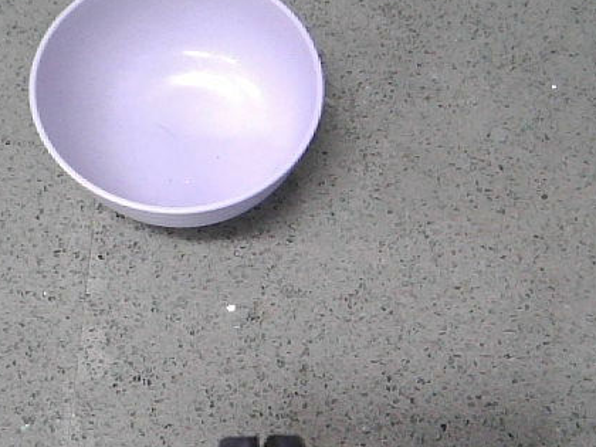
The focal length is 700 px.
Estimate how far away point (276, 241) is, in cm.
36.1
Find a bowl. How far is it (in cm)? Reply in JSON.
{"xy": [176, 104], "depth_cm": 37.3}
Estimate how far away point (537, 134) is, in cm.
38.9
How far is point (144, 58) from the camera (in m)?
0.367
